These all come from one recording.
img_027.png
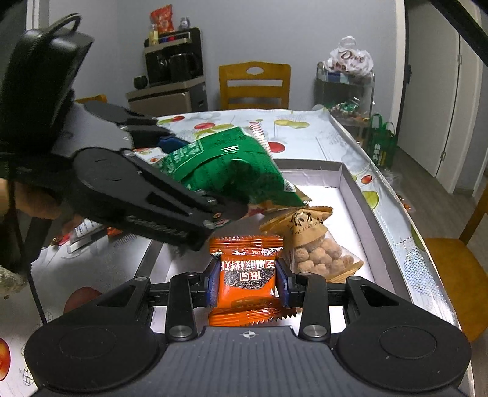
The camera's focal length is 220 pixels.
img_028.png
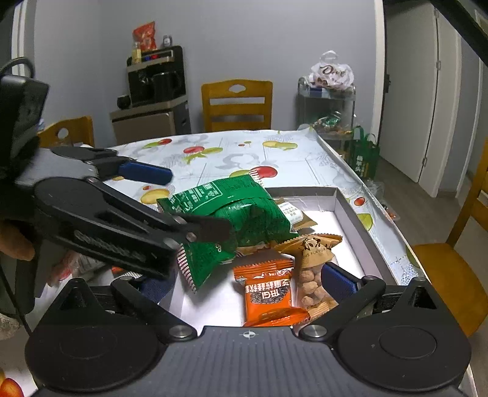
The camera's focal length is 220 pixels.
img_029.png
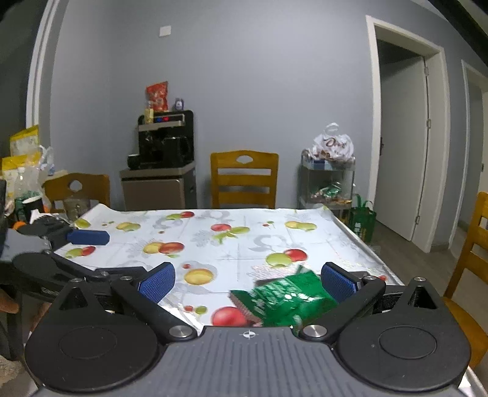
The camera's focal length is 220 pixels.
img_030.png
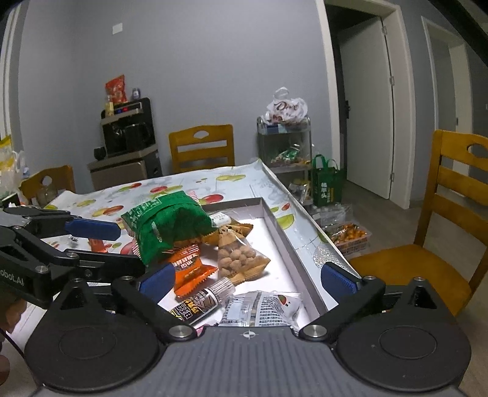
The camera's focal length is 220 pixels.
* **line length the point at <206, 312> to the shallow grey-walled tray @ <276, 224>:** 15 centimeters.
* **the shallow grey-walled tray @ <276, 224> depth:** 30 centimeters.
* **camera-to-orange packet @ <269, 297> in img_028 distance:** 18 centimeters.
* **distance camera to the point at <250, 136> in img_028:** 64 centimeters.
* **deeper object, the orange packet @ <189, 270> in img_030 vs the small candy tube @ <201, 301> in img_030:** The orange packet.
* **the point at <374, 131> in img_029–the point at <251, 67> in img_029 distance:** 102 centimeters.
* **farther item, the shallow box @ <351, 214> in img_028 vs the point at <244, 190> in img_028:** The shallow box @ <351, 214> in img_028.
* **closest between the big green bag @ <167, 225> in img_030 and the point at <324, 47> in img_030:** The big green bag @ <167, 225> in img_030.
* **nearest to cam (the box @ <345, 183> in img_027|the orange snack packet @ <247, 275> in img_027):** The orange snack packet.
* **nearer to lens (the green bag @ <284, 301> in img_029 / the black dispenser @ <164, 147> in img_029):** The green bag.
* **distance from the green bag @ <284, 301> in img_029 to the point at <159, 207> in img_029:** 116 centimeters.
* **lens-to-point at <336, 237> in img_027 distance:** 22 centimeters.
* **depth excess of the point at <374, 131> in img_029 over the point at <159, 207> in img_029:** 24 centimeters.
